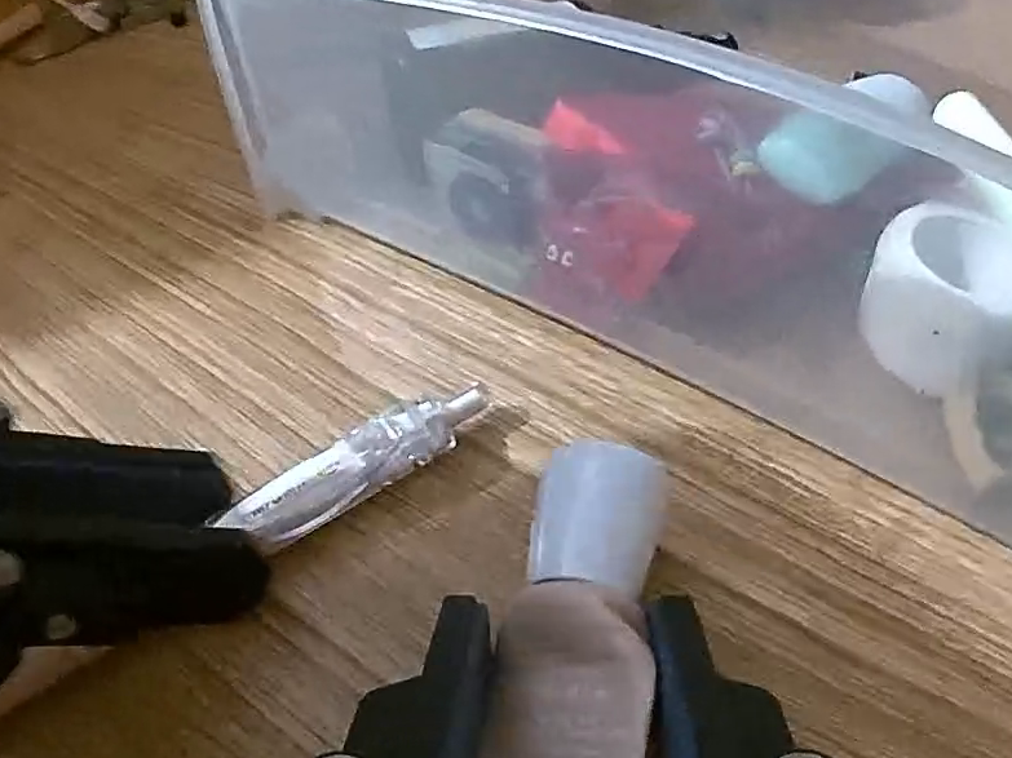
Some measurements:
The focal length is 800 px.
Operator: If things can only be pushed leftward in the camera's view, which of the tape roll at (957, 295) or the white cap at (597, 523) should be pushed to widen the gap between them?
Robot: the white cap
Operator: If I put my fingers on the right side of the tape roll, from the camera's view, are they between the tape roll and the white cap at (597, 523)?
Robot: no
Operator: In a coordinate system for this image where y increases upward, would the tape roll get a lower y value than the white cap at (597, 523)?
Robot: no
